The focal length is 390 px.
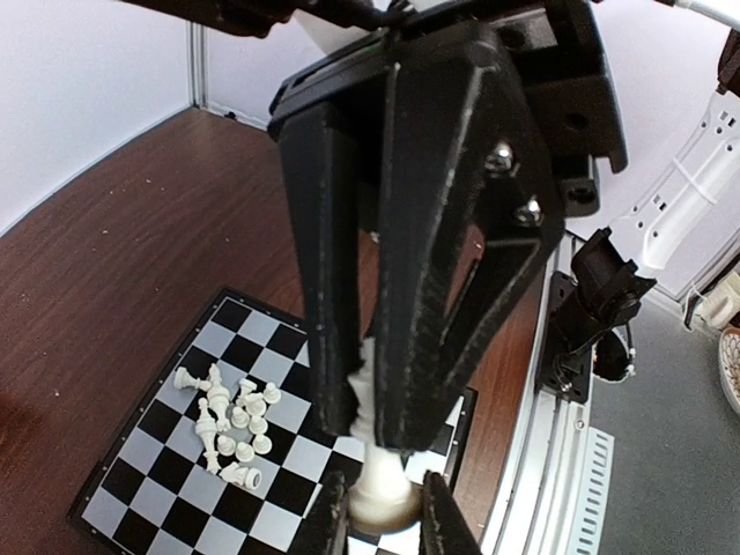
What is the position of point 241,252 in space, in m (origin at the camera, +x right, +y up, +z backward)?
(-0.164, 0.043, -0.439)

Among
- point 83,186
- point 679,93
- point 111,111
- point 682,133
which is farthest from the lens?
point 111,111

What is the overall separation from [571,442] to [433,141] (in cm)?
39.9

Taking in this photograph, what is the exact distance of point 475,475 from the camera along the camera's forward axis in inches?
12.87

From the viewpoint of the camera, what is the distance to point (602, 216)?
0.548 meters

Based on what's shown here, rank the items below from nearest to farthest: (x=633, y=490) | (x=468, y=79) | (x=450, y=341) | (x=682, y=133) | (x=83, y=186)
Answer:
(x=468, y=79)
(x=450, y=341)
(x=633, y=490)
(x=682, y=133)
(x=83, y=186)

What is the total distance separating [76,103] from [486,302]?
0.668 meters

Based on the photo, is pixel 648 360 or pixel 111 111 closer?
pixel 648 360

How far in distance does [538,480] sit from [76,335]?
0.496 m

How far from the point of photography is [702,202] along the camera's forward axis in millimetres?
259

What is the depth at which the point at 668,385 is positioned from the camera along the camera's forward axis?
1.416 ft

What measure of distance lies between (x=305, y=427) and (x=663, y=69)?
0.594m

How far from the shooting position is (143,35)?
0.482 meters

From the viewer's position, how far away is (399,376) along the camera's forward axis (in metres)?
0.072

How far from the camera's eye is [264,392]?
32.0 cm

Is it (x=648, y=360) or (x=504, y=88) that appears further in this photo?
(x=648, y=360)

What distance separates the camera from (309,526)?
0.067 metres

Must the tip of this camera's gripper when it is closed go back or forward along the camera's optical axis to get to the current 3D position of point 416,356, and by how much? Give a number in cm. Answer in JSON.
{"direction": "back", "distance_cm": 2.0}

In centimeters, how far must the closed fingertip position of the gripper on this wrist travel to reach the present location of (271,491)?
22.5

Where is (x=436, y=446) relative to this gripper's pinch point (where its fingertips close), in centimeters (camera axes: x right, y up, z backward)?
(4.8, -8.6, -23.0)

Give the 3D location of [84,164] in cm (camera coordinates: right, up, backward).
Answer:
(-49.4, 20.7, -50.1)

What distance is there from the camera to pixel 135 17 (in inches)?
17.53

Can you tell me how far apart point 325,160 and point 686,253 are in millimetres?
671

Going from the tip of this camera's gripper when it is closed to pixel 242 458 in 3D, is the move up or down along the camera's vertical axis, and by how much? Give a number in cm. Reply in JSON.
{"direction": "down", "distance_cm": 8.3}

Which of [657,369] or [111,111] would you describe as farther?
[111,111]

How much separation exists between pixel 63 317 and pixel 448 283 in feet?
1.463

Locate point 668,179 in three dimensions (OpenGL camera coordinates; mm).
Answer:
(267, 101, -283)
